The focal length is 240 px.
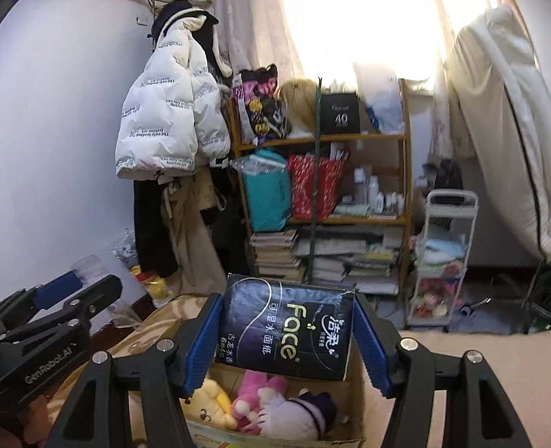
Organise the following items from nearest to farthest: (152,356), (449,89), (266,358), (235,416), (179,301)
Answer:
(152,356) < (266,358) < (235,416) < (179,301) < (449,89)

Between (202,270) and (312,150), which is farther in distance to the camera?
(202,270)

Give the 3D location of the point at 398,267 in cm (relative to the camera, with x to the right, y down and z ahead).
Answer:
(53.6, 18.8, 93.4)

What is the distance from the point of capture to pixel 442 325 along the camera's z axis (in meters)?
0.745

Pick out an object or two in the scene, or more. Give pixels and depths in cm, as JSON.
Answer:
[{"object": "purple-and-white plush", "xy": [308, 412], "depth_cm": 18.6}]

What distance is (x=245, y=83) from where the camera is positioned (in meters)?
0.801

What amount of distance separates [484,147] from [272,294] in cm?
93.0

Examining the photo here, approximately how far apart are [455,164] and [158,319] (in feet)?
3.096

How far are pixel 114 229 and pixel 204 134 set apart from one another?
670 millimetres

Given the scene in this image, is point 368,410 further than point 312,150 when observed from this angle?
No

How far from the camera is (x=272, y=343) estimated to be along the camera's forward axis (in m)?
0.099

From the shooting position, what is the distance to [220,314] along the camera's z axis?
105 mm

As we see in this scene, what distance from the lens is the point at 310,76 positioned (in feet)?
3.012

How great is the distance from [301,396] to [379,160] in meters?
1.044

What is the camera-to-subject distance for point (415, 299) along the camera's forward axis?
0.759 m

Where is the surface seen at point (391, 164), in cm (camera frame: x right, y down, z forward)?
(53.1, -28.4, 99.4)

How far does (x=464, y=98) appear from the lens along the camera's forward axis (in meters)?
0.598

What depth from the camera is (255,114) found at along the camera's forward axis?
34.19 inches
